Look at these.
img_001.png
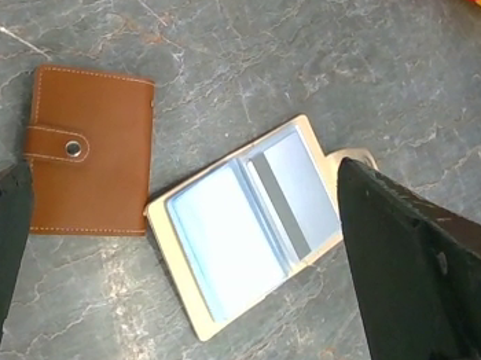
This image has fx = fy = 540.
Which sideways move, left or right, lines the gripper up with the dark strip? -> right
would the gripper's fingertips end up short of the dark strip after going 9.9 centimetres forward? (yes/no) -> yes
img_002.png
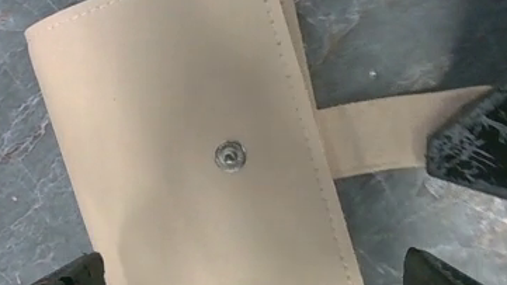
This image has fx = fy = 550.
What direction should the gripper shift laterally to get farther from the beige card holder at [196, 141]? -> right
